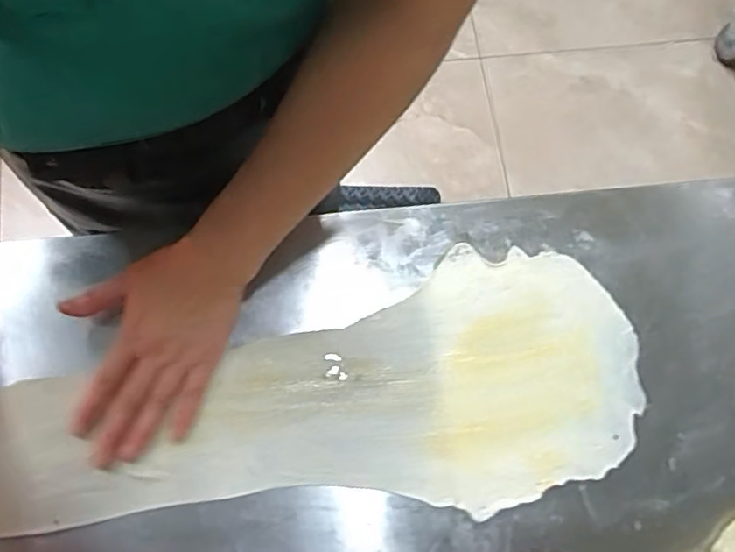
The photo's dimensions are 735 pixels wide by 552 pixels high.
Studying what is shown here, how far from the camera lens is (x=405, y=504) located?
438 millimetres

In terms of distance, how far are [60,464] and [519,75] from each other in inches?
60.96

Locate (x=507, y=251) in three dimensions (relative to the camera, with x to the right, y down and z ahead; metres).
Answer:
(0.111, -0.020, 0.504)

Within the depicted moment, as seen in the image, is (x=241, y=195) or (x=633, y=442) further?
(x=633, y=442)

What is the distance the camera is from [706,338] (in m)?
0.518

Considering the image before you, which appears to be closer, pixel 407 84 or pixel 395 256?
pixel 407 84

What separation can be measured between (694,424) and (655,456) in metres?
0.040

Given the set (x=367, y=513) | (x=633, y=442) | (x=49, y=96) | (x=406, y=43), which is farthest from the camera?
(x=633, y=442)

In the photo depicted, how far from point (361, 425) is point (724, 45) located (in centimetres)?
167.3

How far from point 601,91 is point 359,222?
4.310ft

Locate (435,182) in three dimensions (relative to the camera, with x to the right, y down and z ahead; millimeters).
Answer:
(153, -224, 1455)

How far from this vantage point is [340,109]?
35.2 cm

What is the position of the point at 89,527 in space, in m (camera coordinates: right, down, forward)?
(-0.203, 0.184, 0.401)

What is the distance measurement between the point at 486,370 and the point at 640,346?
0.125 meters

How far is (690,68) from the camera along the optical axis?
1.668 m

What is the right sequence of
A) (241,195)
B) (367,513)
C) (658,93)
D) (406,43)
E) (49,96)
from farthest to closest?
1. (658,93)
2. (367,513)
3. (241,195)
4. (406,43)
5. (49,96)

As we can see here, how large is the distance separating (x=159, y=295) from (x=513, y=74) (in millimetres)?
1465

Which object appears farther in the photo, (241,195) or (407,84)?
(241,195)

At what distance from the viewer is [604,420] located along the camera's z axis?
47.6 cm

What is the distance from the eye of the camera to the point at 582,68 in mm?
1631

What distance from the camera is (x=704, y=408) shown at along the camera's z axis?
49.4cm

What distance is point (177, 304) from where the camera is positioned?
0.403m

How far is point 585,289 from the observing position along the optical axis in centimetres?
50.2
